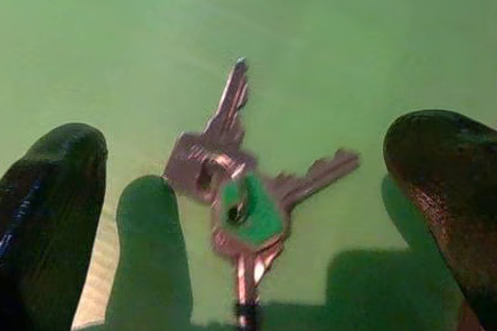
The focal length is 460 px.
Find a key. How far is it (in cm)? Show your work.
Position in the image: (208, 159)
Endpoints: (207, 123), (256, 161)
Size in the image = √((256 − 207)² + (161 − 123)²) = 62 px
True size ≈ 1.8 cm
Distance = focal length × true size / size in the image = 460 × 1.8 / 62 = 13.4 cm
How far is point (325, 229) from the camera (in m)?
0.122
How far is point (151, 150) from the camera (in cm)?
13.0
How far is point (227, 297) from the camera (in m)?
0.113
